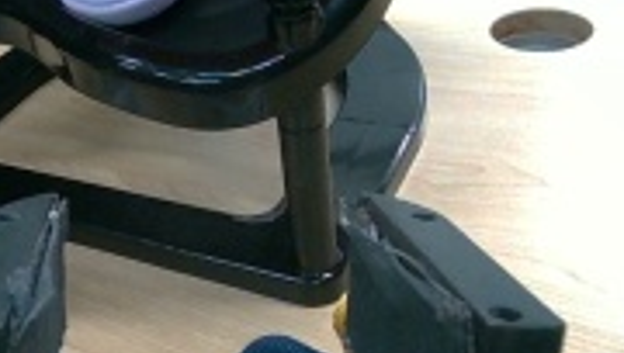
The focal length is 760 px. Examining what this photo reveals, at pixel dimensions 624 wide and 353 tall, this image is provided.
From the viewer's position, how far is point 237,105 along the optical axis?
234mm

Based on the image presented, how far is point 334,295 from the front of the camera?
0.290 meters

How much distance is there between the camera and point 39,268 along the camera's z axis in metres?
0.080

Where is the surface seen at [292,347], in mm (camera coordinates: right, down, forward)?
(-4, 32, 143)

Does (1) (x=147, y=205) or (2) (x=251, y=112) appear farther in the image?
(1) (x=147, y=205)

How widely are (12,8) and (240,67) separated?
102 millimetres

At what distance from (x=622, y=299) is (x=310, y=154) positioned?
121 millimetres

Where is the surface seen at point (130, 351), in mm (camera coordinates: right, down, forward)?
(-68, 66, 276)

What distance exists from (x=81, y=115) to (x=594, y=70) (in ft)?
0.861

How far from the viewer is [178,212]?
320 millimetres

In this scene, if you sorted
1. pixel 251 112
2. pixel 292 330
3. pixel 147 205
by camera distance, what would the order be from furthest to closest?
pixel 147 205, pixel 292 330, pixel 251 112

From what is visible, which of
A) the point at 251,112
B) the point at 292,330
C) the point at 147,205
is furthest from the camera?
the point at 147,205

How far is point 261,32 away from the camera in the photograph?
237 mm

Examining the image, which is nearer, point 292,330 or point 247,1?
point 247,1

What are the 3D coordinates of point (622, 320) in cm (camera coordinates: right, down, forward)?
(10.1, 4.9, 27.9)

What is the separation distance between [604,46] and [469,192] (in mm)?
137

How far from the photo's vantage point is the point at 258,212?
0.335 metres

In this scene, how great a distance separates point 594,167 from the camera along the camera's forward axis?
34.5cm

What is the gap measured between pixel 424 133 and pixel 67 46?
181 mm

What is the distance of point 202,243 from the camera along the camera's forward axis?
0.304 m

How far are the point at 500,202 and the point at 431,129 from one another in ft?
0.195

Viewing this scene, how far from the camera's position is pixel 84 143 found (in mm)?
389
